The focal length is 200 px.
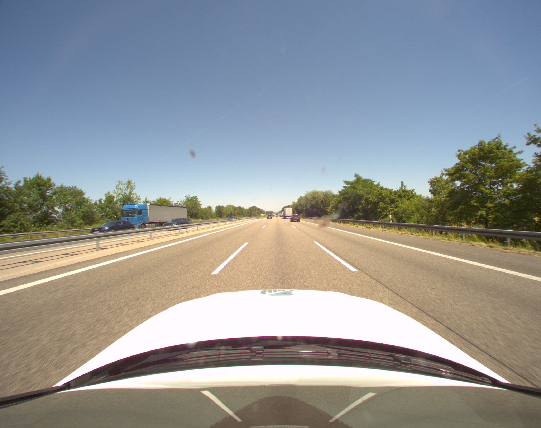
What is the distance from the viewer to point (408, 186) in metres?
25.9

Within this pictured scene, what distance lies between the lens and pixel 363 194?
3108 centimetres

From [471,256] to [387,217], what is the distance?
60.7 ft

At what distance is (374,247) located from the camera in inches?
356

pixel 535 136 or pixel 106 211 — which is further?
pixel 106 211

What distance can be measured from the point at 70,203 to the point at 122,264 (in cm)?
3554

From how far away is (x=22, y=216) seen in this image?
2429 cm

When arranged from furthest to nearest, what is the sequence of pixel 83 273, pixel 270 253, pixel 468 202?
1. pixel 468 202
2. pixel 270 253
3. pixel 83 273

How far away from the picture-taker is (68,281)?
188 inches

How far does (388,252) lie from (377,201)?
21.4m

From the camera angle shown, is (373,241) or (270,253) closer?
(270,253)

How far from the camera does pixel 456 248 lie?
28.5ft

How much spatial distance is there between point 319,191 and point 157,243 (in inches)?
2540

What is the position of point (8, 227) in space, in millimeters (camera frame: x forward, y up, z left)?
(22569, -1629, 29690)

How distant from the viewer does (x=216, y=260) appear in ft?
22.1

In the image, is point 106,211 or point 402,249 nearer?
point 402,249

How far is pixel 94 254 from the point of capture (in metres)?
8.28

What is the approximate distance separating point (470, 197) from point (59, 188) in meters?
52.1

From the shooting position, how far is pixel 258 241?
38.1 feet

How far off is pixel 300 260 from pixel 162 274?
396cm

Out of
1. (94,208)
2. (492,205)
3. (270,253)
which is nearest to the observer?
(270,253)

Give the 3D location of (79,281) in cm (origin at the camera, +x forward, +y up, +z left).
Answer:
(478, -160, 462)

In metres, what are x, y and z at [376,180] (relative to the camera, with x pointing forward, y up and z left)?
(35.23, 5.54, -17.72)
